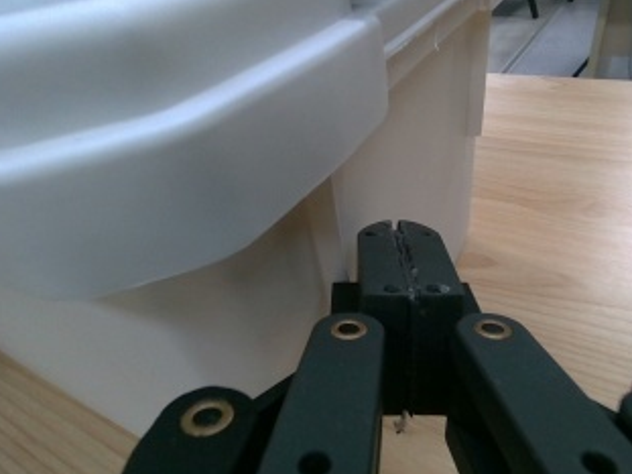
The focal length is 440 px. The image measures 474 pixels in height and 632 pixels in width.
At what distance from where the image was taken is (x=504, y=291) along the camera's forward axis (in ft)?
0.623

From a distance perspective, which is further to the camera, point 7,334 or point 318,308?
point 7,334

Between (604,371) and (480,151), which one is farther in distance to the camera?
(480,151)

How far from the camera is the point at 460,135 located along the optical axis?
0.592ft

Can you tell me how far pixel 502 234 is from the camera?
21.9 centimetres

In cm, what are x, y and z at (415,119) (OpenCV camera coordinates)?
(2.9, -3.4, 12.7)

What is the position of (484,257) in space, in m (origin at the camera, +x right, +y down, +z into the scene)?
(0.082, 0.010, 0.209)

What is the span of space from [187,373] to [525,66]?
227.7 cm

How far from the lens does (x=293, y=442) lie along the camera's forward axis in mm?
50

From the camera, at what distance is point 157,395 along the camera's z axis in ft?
0.362

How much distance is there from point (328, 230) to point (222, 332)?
2.8 cm

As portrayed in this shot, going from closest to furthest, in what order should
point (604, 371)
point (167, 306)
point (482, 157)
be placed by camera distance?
point (167, 306), point (604, 371), point (482, 157)

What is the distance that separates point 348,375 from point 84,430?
0.533ft

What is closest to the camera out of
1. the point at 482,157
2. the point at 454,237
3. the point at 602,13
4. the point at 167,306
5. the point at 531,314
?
the point at 167,306

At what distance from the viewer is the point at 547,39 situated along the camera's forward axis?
221.9 cm

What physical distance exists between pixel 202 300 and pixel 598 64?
4.808 ft

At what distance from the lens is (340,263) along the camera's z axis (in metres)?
0.096

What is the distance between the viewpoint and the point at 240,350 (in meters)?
0.087

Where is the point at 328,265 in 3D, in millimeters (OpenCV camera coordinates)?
(3, 6, 94)

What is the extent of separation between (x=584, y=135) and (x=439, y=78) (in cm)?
19.5

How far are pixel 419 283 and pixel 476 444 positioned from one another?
0.027 metres

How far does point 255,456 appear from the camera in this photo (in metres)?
0.056

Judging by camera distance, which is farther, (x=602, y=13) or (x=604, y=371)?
(x=602, y=13)
